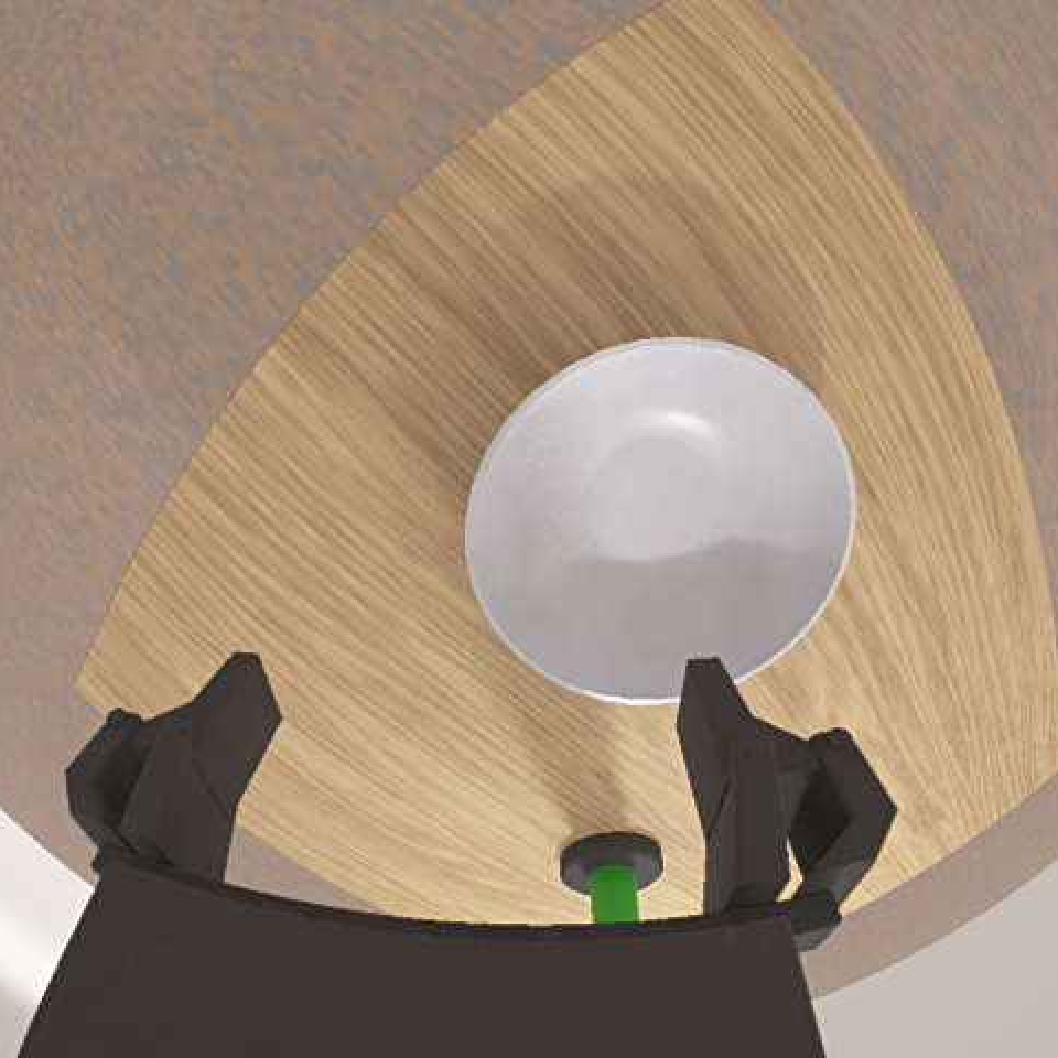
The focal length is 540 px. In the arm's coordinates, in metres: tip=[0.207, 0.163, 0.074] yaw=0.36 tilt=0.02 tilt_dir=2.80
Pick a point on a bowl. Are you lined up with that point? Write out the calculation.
Bowl: pixel (660, 519)
Where the gripper would land: (513, 471)
Offset right in the picture ≈ 0.073 m
Offset up in the picture ≈ -0.034 m
Picture right, in the arm's axes = (cos(yaw), sin(yaw)) = (cos(0.36), sin(0.36)) = (0.936, 0.352)
Picture up, in the arm's axes = (-sin(yaw), cos(yaw)) = (-0.352, 0.936)
Move = offset right * picture right + offset up * picture up = 0.073 * (0.936, 0.352) + (-0.034) * (-0.352, 0.936) = (0.080, -0.006) m
Target = tip + move = (0.207, 0.163) + (0.080, -0.006) = (0.287, 0.157) m
Distance to move = sqrt(0.080^2 + (-0.006)^2) = 0.080 m
Lined up (within 0.02 m)? 0.080 >= 0.02, so no
